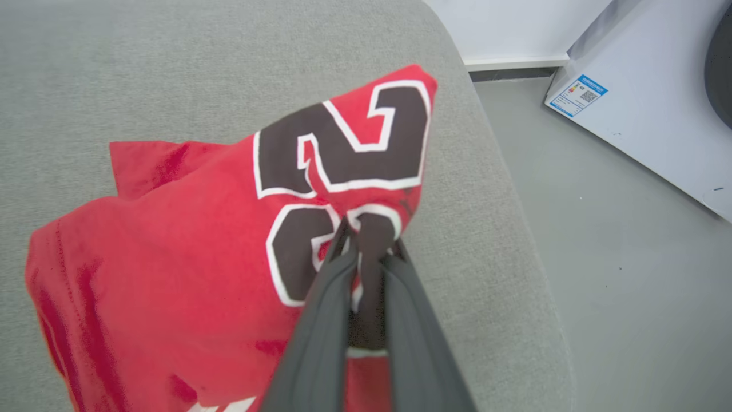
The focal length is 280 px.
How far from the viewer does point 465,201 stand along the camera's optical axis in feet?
0.732

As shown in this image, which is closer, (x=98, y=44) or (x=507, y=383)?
(x=507, y=383)

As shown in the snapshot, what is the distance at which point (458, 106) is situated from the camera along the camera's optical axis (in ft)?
0.854

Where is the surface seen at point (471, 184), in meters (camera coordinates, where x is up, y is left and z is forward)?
(0.015, -0.088, 0.229)

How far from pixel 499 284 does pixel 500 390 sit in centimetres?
6.7

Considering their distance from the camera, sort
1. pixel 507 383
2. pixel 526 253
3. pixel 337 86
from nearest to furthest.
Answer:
pixel 507 383
pixel 526 253
pixel 337 86

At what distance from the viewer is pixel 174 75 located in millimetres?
227

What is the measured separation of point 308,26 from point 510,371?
0.330 metres

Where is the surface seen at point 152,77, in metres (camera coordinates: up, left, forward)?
(0.103, 0.175, 0.225)

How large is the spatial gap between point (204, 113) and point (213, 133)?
2.0cm

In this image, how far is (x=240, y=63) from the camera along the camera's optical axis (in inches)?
9.45

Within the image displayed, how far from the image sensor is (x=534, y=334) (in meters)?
0.186

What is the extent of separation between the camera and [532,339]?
185mm

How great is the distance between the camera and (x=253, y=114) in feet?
0.731

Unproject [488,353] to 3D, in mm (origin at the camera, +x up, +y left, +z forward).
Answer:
(-100, -82, 182)

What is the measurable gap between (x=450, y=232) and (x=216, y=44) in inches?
10.22

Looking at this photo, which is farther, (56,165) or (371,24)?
(371,24)

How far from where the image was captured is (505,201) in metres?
0.224

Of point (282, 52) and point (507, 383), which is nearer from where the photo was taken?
point (507, 383)

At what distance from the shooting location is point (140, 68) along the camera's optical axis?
22.7 cm

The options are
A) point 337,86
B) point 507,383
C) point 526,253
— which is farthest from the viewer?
point 337,86

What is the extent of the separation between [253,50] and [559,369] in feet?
1.124

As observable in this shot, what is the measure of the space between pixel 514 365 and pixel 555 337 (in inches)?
1.40
